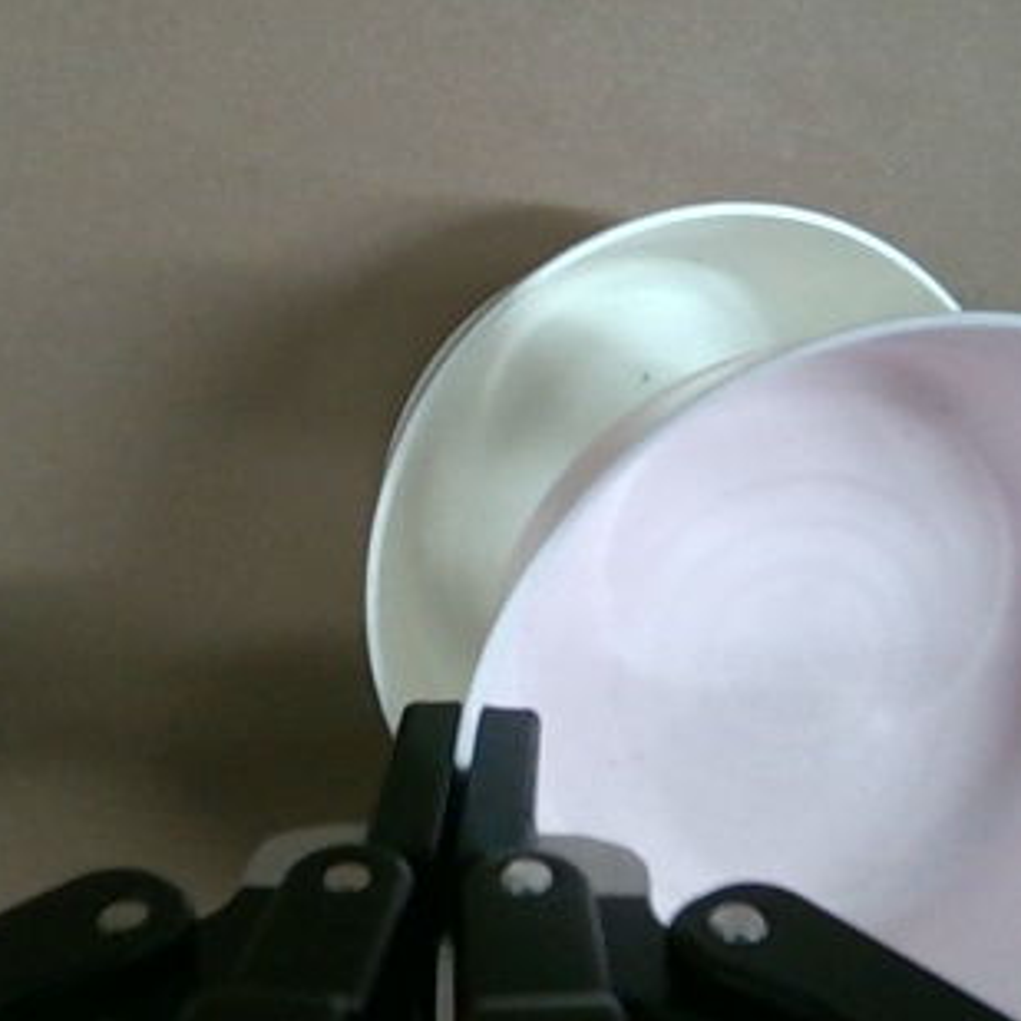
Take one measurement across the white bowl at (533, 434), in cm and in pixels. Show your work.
True size: about 10.5 cm
Edges: (363, 584), (833, 218)
Size in the image = sqrt((833 - 363)^2 + (584 - 218)^2) = 596 px
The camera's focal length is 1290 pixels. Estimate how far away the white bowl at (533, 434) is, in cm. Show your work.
Distance from the camera = focal length * true size / size in the image = 1290 * 10.5 / 596 = 22.7 cm
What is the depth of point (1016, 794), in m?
0.188
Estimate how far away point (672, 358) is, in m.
0.237
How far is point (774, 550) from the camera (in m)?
0.186
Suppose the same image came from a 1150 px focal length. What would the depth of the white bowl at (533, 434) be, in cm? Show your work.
Distance from the camera = focal length * true size / size in the image = 1150 * 10.5 / 596 = 20.3 cm
